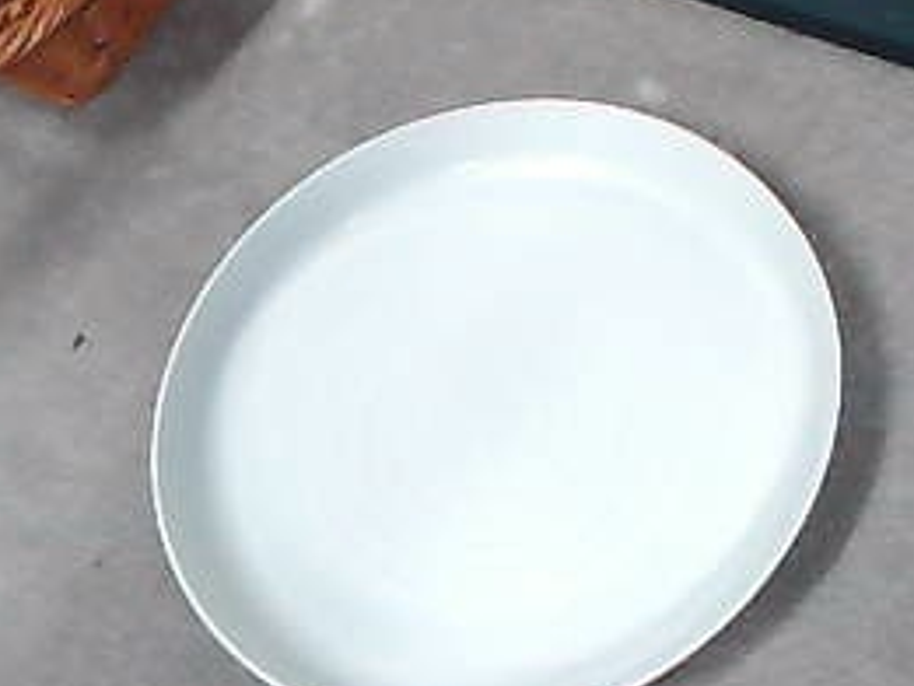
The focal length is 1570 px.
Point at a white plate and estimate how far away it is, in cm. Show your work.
Location: (499, 418)
Edges: (181, 576), (813, 260)
Size in the image = √((813 - 181)² + (576 - 260)²) = 707 px
Actual size ≈ 18.4 cm
Distance = focal length · actual size / size in the image = 1570 · 18.4 / 707 = 40.9 cm
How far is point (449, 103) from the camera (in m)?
0.48
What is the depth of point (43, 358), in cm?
49.1
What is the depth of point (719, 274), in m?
0.42
